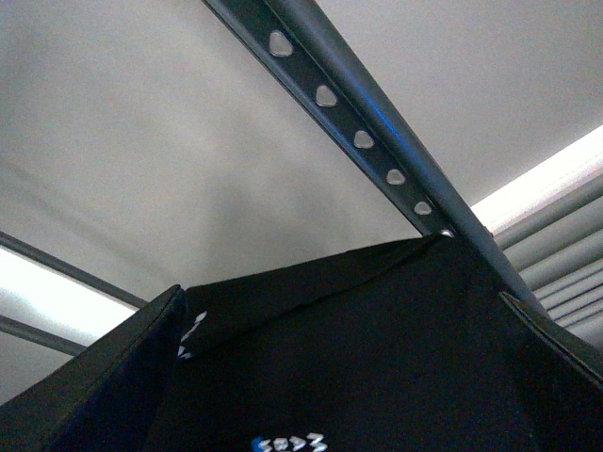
Kindly provide the distance between the spot at pixel [597, 303] and the rail near [363, 139]. Round it. -> Approximately 88 centimetres.
Which is closest to the camera between the spot at pixel [122, 402] and the rail near [363, 139]? -> The spot at pixel [122, 402] is nearer.
Give the depth of the spot at pixel [469, 243] relative to the camera. Round it. -> The camera is 41 centimetres from the spot at pixel [469, 243].
Depth ordering question: the spot at pixel [370, 98] in front of the spot at pixel [431, 207] relative to the camera? -> Yes.
What's the range from the camera to the spot at pixel [561, 335]? Round it. -> Roughly 8 centimetres.
